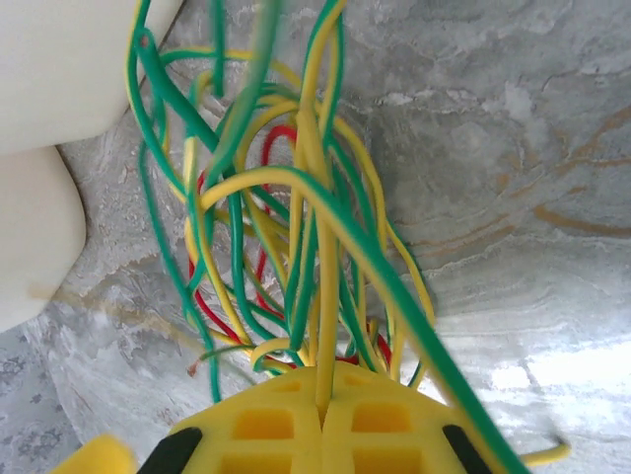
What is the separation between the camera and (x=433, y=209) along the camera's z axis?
0.114 metres

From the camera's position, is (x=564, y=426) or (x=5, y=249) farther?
(x=5, y=249)

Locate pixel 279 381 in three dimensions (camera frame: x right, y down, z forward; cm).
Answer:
(-0.8, 3.0, 8.1)

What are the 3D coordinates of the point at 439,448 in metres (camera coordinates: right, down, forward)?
(0.018, 0.031, 0.057)

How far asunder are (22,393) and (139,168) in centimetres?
53.0

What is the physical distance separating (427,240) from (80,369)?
0.422 meters

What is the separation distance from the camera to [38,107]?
0.486 feet

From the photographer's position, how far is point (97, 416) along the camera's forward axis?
417 millimetres

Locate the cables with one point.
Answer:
[295,226]

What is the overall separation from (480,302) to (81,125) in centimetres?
18.4

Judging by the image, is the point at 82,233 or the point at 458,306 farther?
the point at 82,233

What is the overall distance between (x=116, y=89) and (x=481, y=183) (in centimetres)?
15.5

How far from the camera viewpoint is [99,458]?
141 mm

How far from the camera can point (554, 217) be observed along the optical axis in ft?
0.313

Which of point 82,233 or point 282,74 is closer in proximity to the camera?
point 282,74

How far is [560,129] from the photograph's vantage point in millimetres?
89

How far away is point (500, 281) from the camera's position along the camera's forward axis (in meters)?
0.108

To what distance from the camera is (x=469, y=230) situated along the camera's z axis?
109 millimetres
